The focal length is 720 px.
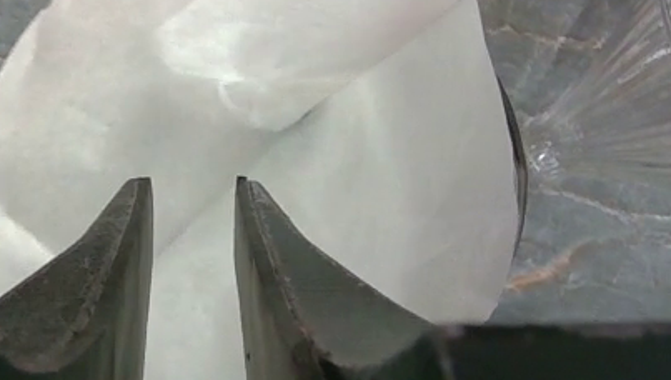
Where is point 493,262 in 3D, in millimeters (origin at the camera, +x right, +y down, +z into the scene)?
(25, 11, 124)

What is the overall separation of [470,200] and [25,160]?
8.5 centimetres

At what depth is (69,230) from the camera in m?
0.145

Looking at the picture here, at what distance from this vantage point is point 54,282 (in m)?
0.089

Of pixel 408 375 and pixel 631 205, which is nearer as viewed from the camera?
pixel 408 375

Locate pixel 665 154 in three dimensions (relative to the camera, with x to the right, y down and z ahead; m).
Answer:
(0.144, -0.017, 0.351)

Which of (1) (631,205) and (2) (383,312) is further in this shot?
(1) (631,205)

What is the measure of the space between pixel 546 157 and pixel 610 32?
0.207 feet

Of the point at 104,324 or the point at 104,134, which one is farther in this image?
the point at 104,134

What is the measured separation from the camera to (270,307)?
8.5 cm

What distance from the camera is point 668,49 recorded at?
0.330 m

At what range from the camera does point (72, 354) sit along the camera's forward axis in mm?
64

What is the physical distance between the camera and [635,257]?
0.376m

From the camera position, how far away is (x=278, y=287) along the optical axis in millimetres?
92

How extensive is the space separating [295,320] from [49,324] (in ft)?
0.087

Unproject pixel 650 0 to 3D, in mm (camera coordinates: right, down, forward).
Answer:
(130, -80, 322)

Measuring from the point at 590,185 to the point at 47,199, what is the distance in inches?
11.06

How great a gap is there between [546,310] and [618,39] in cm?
14.2

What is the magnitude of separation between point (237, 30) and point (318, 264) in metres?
0.048

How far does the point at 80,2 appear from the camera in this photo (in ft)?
0.397

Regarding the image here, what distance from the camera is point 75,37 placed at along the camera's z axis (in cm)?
12.6

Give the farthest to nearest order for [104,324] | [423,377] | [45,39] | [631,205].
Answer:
[631,205]
[45,39]
[104,324]
[423,377]

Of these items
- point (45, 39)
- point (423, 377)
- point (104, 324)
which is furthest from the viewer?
point (45, 39)
